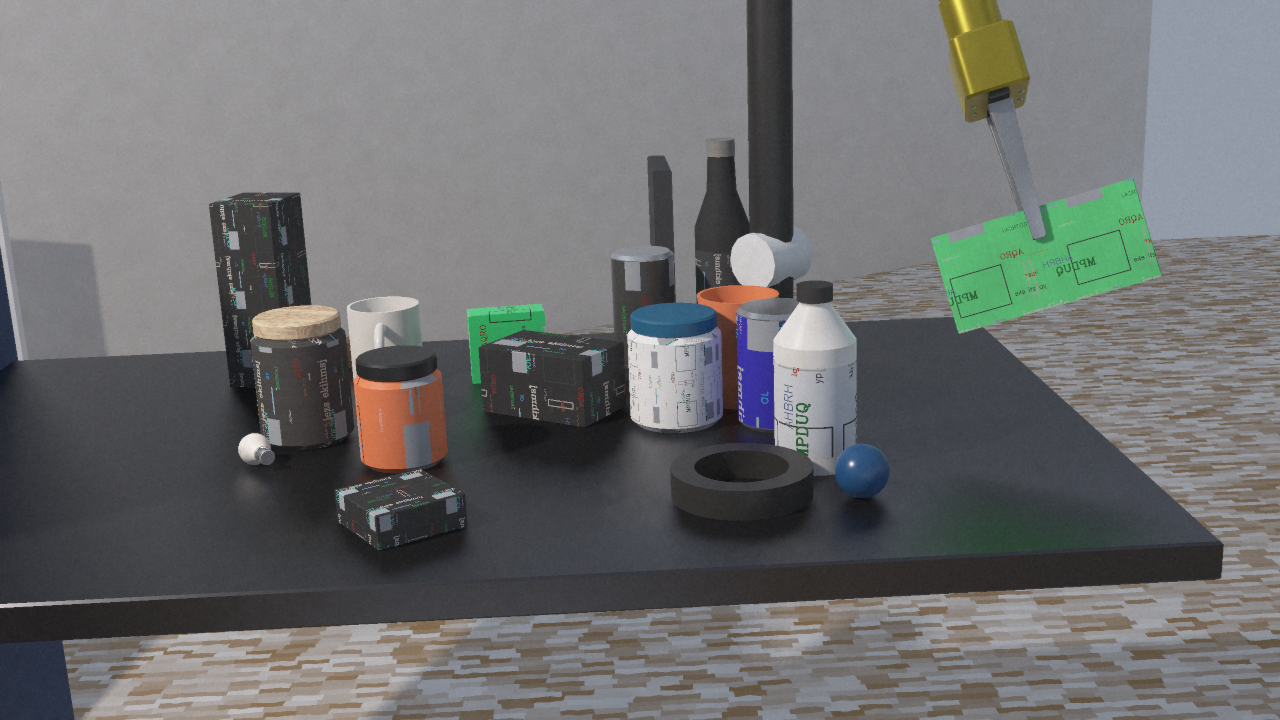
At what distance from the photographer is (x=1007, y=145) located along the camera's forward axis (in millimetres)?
1258

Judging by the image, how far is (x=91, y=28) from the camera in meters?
3.95

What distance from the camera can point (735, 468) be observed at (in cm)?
120.3

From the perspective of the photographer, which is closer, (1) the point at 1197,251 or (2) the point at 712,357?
(2) the point at 712,357

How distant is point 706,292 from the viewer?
55.31 inches

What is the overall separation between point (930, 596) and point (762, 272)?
155.1 cm

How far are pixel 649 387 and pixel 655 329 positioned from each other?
5.4 centimetres

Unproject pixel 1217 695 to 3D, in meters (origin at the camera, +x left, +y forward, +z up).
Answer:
(-0.967, 2.434, -0.562)

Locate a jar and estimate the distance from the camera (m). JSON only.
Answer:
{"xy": [675, 367], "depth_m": 1.302}

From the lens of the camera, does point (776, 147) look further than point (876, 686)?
No

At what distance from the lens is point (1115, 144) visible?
633.1 centimetres

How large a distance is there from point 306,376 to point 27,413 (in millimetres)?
363

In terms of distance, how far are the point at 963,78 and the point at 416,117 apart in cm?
345.8

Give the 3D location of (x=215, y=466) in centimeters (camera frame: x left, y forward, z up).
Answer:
(37.5, 128.3, -9.4)

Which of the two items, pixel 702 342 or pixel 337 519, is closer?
pixel 337 519

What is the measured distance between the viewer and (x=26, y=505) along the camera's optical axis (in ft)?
3.96

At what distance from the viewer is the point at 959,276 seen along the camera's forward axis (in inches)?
50.33

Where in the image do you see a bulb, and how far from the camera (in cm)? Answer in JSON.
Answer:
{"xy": [256, 450], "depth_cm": 126.4}

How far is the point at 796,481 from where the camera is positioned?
1123mm
